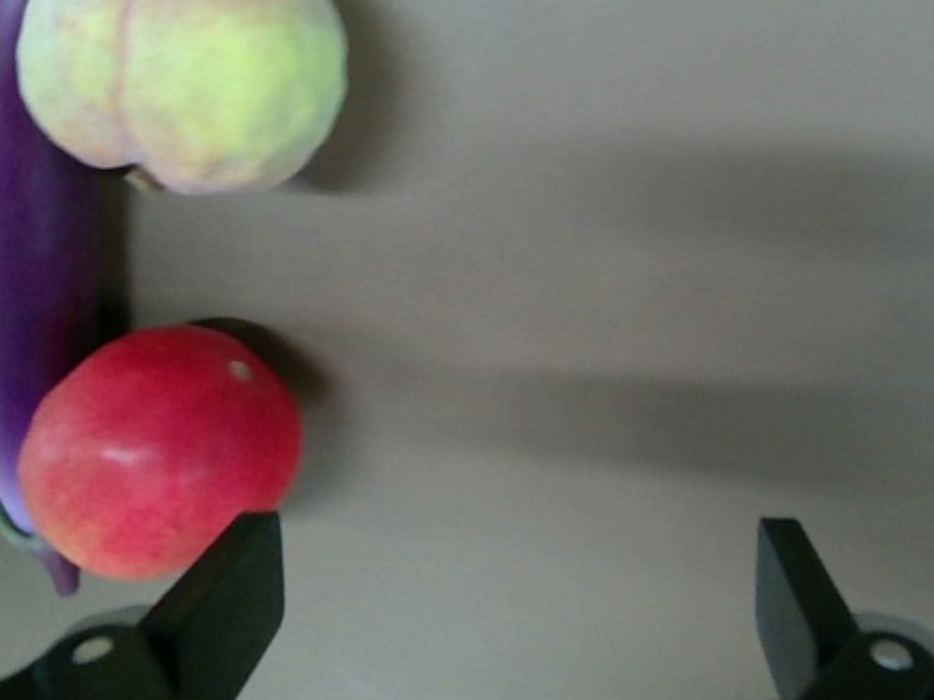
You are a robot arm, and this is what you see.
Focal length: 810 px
If the eggplant at <24, 201> drifted to the left in the image and the peach at <182, 51> didn't move, would the two get closer horizontally?
no

If you stood where the camera is, facing the same way, which way, right or left, would you turn your head to look straight at the peach at <182, 51>?
left

Left or right: which direction should I push the red apple-like fruit at <168, 437> to close its gap with the photo's centre line?
right

If the image centre were the origin and the x-axis pointed right, would the red apple-like fruit at <168, 437>'s x value be negative or positive?
negative

